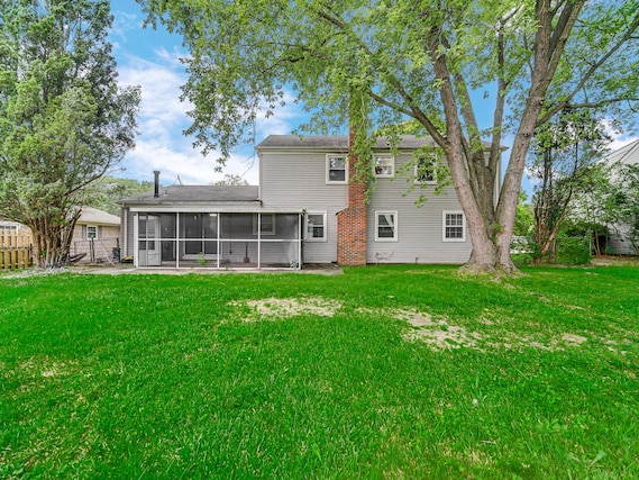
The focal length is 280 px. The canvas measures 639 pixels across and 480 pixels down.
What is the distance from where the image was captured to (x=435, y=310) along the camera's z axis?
511 cm

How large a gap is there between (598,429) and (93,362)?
4.61m

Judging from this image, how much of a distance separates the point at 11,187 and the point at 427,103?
45.7ft

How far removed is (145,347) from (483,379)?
379 centimetres

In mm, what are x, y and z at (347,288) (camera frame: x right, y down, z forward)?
(667, 1148, 6745)

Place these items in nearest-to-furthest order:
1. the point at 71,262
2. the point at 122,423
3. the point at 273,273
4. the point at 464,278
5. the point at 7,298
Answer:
the point at 122,423
the point at 7,298
the point at 464,278
the point at 273,273
the point at 71,262

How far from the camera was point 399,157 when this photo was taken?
1344 cm

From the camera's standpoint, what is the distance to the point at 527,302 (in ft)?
18.8

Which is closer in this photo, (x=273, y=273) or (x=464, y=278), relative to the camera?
(x=464, y=278)

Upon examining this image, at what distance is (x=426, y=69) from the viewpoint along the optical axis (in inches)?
358

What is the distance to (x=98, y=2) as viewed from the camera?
1031 centimetres

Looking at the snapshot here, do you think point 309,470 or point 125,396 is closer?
point 309,470

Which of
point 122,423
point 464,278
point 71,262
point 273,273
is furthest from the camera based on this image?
point 71,262

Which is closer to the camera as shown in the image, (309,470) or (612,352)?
(309,470)

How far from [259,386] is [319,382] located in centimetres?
56

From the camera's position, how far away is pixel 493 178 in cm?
960

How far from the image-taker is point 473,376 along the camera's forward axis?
2.91m

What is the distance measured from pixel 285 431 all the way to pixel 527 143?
997cm

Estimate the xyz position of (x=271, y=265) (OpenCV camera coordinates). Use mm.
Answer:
(-2017, 1080, 11824)

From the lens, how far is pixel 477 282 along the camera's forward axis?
7.42 metres

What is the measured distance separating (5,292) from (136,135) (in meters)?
7.61

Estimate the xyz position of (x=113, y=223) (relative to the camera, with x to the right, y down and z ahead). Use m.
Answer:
(-14.10, -1.15, 19.31)

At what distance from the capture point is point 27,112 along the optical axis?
910 centimetres
